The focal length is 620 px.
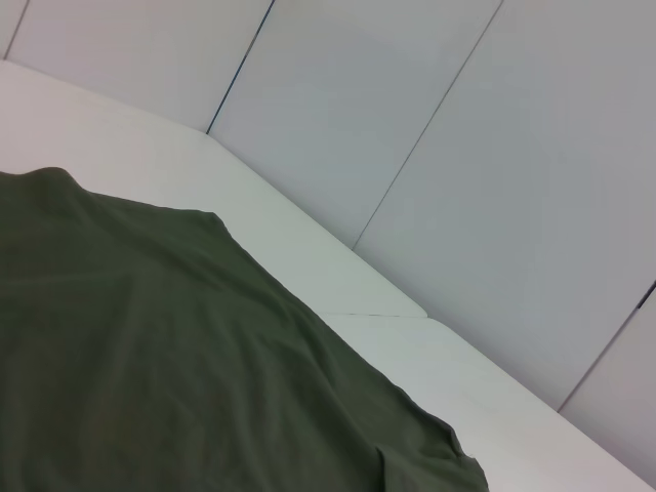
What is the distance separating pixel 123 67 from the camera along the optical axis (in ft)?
3.294

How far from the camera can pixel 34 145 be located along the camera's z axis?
2.116ft

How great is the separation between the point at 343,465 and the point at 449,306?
1.776 feet

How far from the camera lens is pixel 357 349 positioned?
61.6 centimetres

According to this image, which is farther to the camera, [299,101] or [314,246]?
[299,101]

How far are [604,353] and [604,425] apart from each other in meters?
0.091

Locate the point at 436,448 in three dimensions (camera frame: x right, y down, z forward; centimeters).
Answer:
(8.9, 15.5, 49.0)

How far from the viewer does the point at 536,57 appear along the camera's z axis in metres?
0.874

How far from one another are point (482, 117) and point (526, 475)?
531 millimetres

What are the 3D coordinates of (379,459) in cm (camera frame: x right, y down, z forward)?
(3.9, 14.0, 42.0)

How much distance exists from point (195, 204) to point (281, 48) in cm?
47.4

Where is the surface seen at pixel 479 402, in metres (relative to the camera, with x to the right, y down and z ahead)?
(0.167, 0.161, 0.666)

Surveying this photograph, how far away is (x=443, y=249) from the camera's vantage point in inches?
36.59

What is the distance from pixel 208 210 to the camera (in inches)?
30.13

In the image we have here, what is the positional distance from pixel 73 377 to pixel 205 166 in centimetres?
65.4

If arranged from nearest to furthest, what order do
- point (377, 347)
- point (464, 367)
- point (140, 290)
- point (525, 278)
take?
point (140, 290) → point (377, 347) → point (464, 367) → point (525, 278)

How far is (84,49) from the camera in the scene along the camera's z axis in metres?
0.946

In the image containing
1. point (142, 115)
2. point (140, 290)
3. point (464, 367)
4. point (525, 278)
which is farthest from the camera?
point (142, 115)

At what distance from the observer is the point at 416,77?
97.4 centimetres

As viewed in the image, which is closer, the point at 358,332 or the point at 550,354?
the point at 358,332

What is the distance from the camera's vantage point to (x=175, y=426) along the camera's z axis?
0.353 m

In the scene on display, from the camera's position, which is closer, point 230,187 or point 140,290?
point 140,290

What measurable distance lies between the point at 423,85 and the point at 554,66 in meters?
0.192
